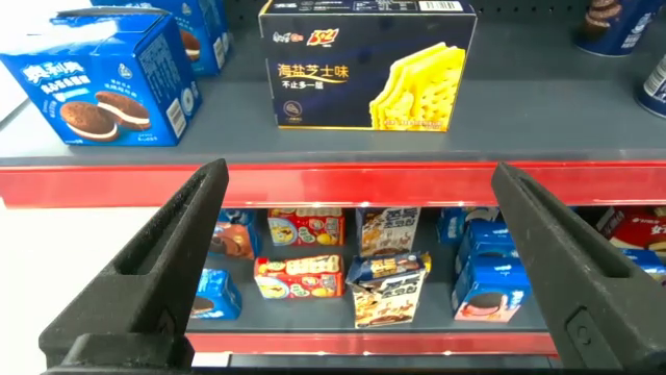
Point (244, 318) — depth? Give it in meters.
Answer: 0.636 meters.
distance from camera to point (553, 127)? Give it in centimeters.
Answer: 33.6 centimeters.
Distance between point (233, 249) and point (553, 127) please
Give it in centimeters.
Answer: 59.0 centimeters.
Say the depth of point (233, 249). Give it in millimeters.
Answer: 708 millimeters.
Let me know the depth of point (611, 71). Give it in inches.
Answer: 15.8 inches.
